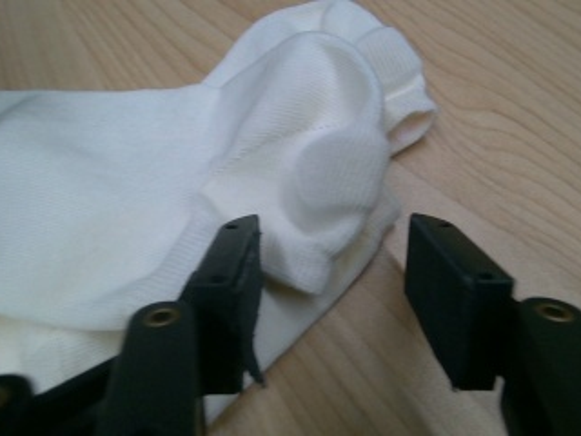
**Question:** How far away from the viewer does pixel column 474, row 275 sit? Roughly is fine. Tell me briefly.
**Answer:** The depth of pixel column 474, row 275 is 7 cm.

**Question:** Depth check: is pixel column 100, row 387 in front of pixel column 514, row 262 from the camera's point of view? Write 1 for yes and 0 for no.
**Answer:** 1

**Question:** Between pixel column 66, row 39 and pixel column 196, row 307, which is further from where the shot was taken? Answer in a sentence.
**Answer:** In this photo, of pixel column 196, row 307 and pixel column 66, row 39, the more distant one is pixel column 66, row 39.

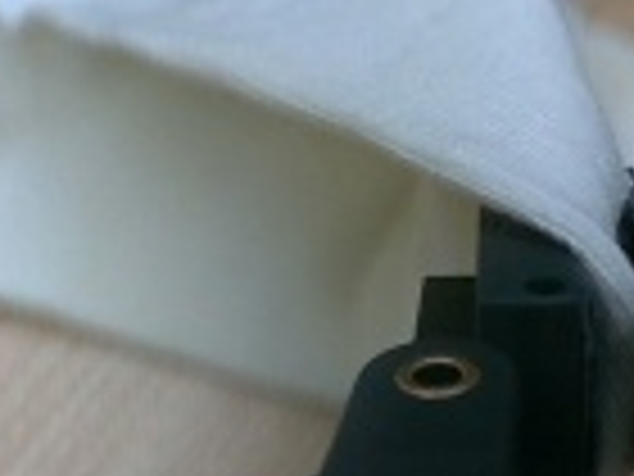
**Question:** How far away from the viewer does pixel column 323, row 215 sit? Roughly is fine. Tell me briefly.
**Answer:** The depth of pixel column 323, row 215 is 16 cm.

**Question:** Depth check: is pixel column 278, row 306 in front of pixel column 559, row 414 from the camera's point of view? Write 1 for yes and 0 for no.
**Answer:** 0

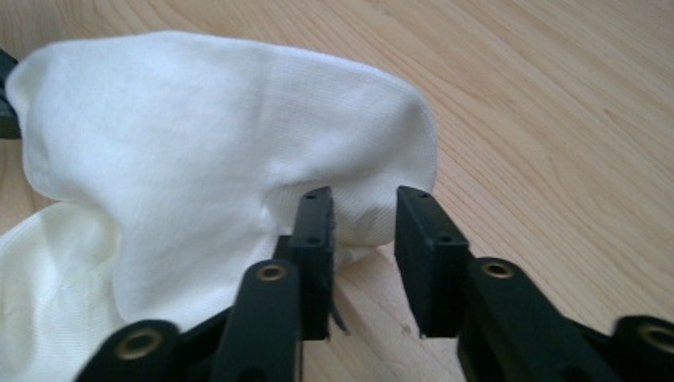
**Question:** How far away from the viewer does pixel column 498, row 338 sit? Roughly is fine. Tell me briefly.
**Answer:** The depth of pixel column 498, row 338 is 6 cm.

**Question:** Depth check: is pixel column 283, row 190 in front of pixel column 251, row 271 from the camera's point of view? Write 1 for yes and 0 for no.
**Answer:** 0

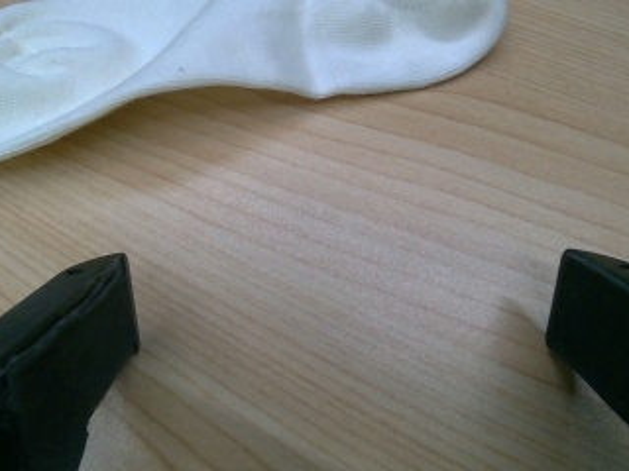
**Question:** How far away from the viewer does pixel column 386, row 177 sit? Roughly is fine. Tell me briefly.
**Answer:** The depth of pixel column 386, row 177 is 12 cm.

